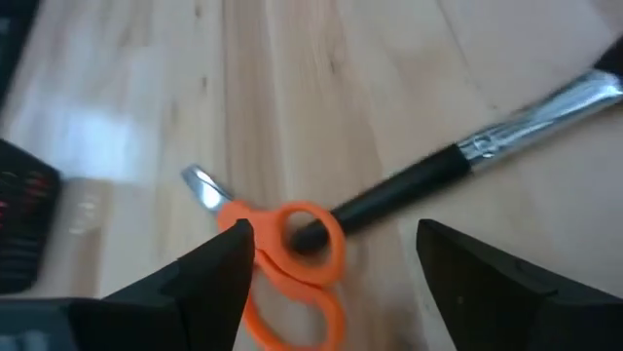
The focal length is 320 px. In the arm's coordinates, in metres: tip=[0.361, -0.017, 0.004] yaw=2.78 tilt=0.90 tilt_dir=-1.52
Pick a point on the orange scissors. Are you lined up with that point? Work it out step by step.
Orange scissors: pixel (287, 258)
Going straight down, the gripper lands at: (354, 241)
Gap right in the picture ≈ -0.026 m
Gap up in the picture ≈ -0.005 m
Picture right, in the arm's axes = (cos(yaw), sin(yaw)) = (cos(2.78), sin(2.78)) = (-0.935, 0.354)
Picture up, in the arm's axes = (-sin(yaw), cos(yaw)) = (-0.354, -0.935)
Move = gap right × picture right + gap up × picture up = -0.026 × (-0.935, 0.354) + (-0.005) × (-0.354, -0.935) = (0.026, -0.005) m
Goal = tip + move = (0.361, -0.017) + (0.026, -0.005) = (0.387, -0.022) m
Length of the move = √(0.026² + (-0.005)²) = 0.026 m
Lined up (within 0.02 m)? 0.026 ≥ 0.02, so no
